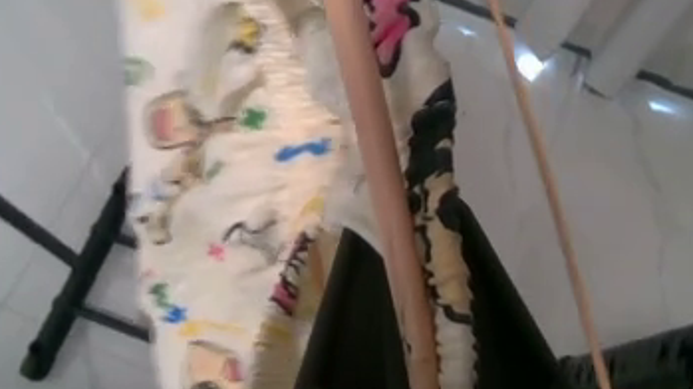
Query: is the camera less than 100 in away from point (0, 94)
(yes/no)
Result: yes
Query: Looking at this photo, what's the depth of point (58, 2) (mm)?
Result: ~1315 mm
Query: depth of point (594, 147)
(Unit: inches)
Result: ~49.3 in
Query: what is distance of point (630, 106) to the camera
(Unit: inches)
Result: ~50.5 in
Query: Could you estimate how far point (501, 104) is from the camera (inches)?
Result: ~50.3 in
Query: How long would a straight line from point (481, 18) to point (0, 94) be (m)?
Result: ~0.970 m
